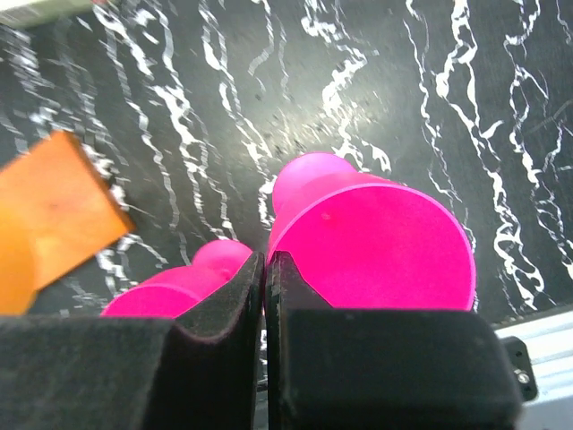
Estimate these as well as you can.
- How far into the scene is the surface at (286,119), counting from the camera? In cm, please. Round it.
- 35 centimetres
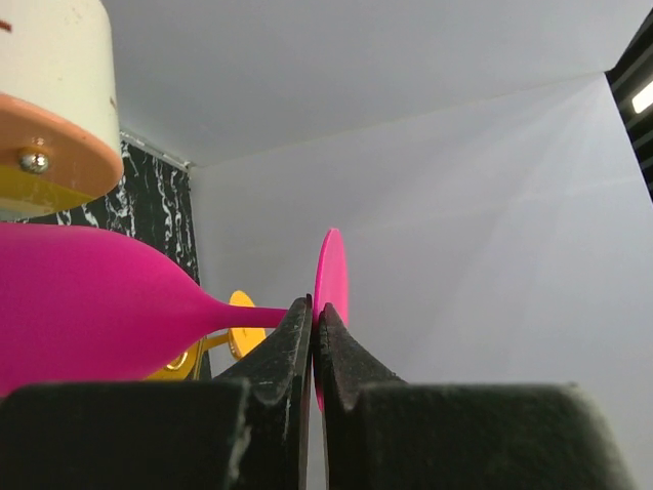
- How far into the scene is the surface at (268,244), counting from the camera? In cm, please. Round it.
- 95 centimetres
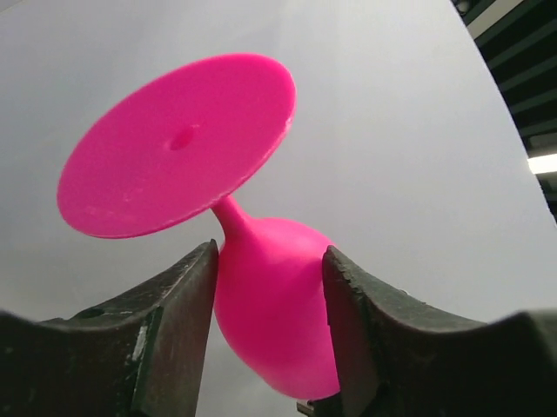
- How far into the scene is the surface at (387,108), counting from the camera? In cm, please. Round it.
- 54 centimetres
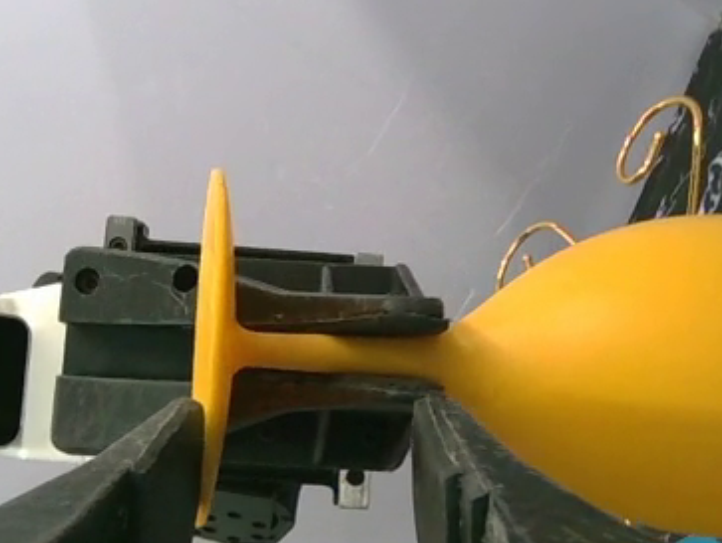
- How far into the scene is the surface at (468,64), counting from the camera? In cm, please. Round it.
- 92 centimetres
